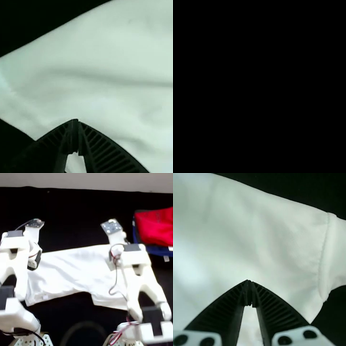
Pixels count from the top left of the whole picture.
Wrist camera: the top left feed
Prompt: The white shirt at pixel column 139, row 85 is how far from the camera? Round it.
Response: About 0.16 meters.

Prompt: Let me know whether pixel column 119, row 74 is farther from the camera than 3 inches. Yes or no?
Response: Yes.

